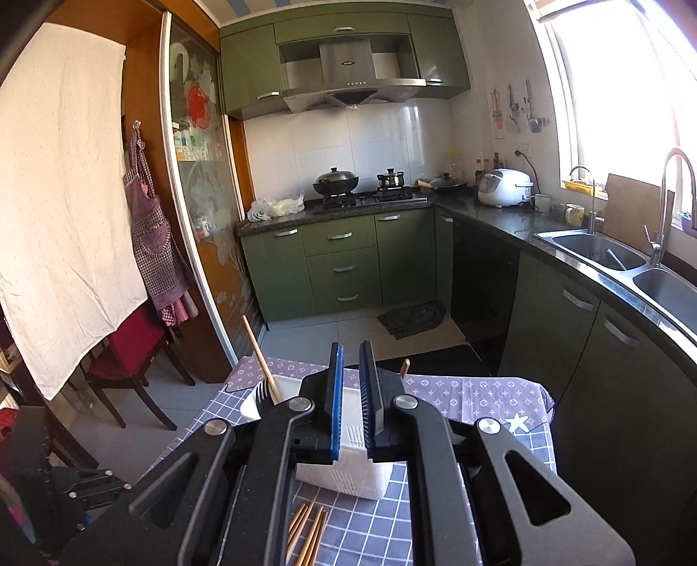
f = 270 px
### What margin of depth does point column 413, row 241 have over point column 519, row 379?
133.4 cm.

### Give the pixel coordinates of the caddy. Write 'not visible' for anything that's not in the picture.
column 344, row 479

